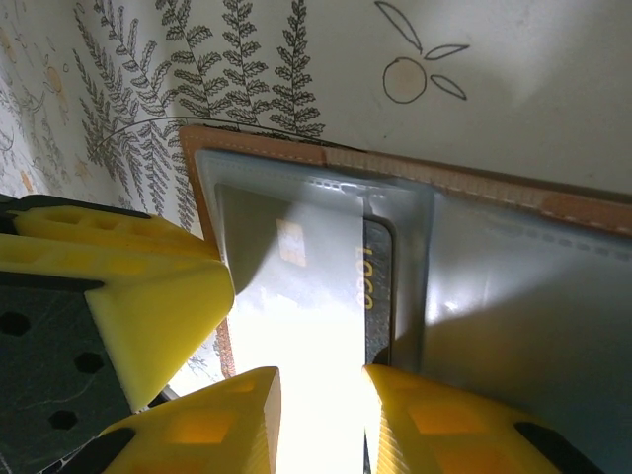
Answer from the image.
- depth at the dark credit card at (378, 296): 9.0 centimetres
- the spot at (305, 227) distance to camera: 9.8 centimetres
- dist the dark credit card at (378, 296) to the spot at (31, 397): 8.4 centimetres
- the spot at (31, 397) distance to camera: 8.8 centimetres
